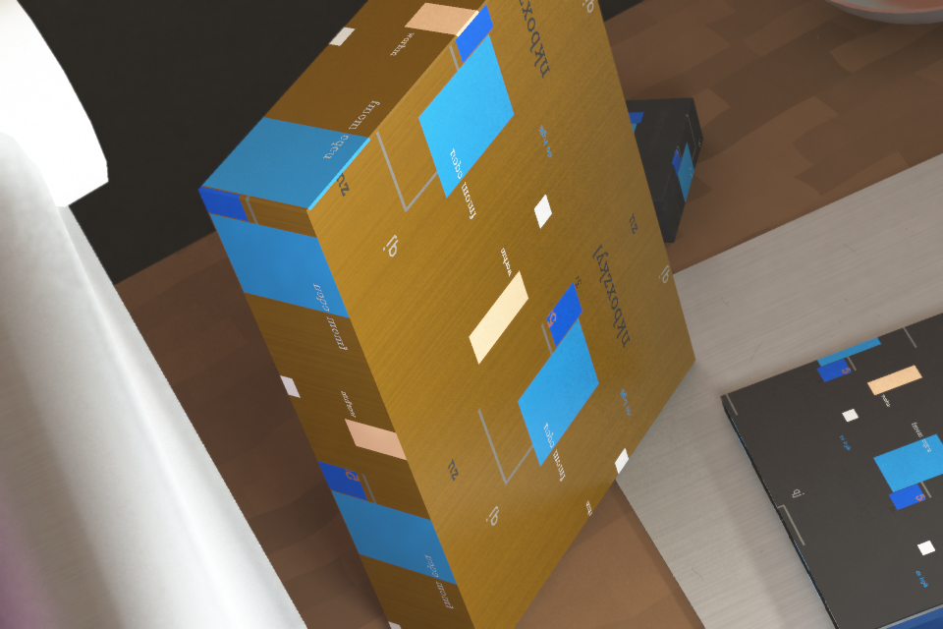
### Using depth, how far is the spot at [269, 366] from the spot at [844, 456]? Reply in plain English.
Straight-line distance, the spot at [269, 366] to the spot at [844, 456]: 12.7 in.

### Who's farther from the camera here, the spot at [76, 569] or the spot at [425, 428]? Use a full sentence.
Given the spot at [76, 569] and the spot at [425, 428], the farther one from the lens is the spot at [425, 428].

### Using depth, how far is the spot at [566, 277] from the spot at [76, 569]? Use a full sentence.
The spot at [76, 569] lies at a distance from the spot at [566, 277] of about 19.2 in.

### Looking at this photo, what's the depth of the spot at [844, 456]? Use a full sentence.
Looking through the camera, the spot at [844, 456] is about 41.4 in away.

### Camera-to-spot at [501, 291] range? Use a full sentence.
The spot at [501, 291] lies at roughly 38.4 in from the camera.

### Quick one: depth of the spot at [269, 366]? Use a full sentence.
The camera sees the spot at [269, 366] at a depth of 48.0 in.

